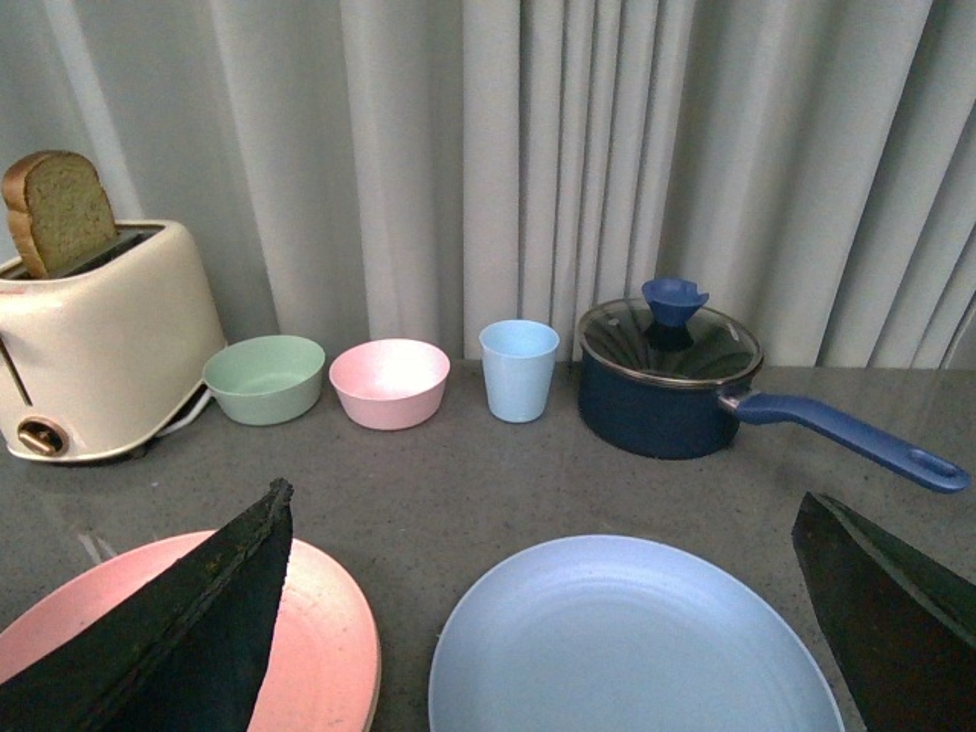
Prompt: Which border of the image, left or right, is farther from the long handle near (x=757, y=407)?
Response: left

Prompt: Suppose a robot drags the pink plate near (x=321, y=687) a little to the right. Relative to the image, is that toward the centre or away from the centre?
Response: toward the centre

